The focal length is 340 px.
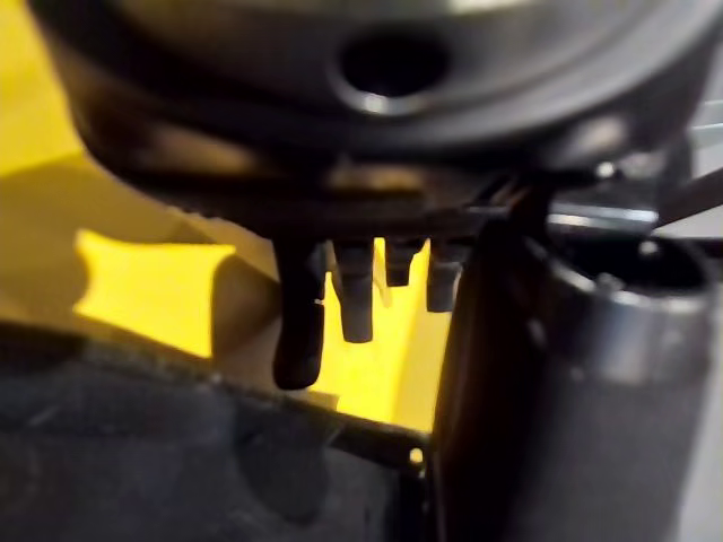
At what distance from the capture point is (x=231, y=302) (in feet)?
0.393

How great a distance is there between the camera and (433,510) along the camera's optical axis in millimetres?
71

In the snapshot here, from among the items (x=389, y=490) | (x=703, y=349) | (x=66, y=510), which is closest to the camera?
(x=703, y=349)

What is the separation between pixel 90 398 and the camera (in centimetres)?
7.5

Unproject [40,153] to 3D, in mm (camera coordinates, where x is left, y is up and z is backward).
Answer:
(72, 29, -71)

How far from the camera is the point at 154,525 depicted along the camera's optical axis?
3.11 inches

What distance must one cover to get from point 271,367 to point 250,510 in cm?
5.0

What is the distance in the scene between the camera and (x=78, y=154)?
78 millimetres

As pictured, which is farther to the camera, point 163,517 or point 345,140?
point 163,517

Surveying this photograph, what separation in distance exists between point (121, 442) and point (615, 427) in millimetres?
102

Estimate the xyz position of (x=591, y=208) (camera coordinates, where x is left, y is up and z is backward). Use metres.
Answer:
(-0.032, 0.012, -0.049)

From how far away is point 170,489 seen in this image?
85mm

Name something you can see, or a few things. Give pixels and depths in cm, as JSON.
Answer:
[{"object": "dark housing", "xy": [170, 451], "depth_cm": 8.7}]

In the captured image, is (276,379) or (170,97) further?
(276,379)

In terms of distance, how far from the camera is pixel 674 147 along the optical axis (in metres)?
0.083

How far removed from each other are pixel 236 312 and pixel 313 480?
0.203 ft

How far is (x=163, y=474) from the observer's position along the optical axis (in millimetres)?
85

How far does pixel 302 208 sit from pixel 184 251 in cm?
6.0
